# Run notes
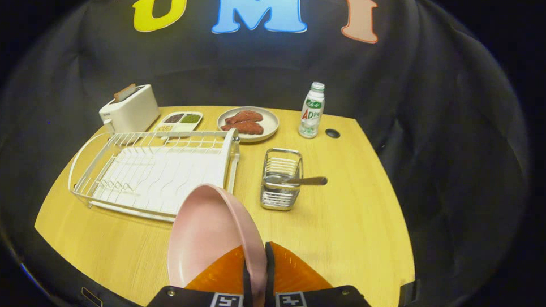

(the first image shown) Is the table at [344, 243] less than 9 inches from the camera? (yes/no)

no

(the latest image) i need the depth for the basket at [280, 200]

13.1 inches

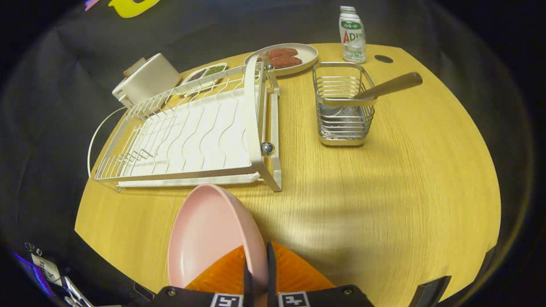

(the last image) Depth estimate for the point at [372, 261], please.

5.6 inches

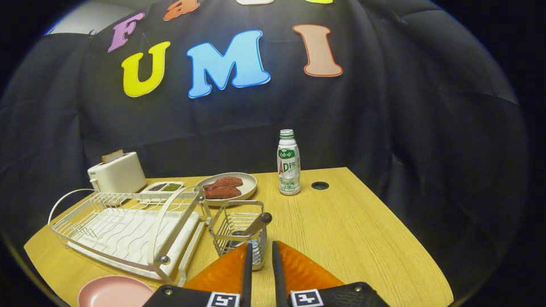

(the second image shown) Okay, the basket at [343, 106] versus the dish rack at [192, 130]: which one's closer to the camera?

the basket

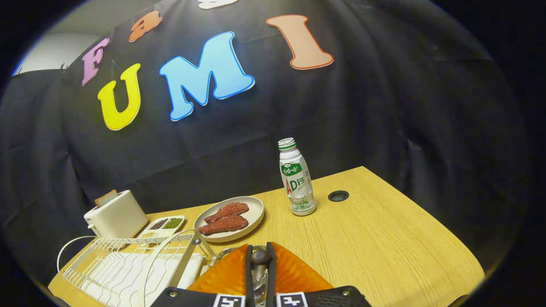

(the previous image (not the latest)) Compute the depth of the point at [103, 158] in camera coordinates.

18.0 inches

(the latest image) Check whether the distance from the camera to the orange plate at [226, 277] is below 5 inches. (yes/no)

yes

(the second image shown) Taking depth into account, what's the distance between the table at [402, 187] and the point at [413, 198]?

0.9 inches

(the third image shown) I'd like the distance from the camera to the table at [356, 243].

9.8 inches

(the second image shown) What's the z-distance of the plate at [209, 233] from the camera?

7.4 inches

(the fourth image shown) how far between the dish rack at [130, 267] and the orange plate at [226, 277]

17.2 inches

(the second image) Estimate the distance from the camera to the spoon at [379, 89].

5.2 inches

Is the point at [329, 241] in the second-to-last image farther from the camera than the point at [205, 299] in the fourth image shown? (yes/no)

yes

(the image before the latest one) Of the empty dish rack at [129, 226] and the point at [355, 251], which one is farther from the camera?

the empty dish rack at [129, 226]

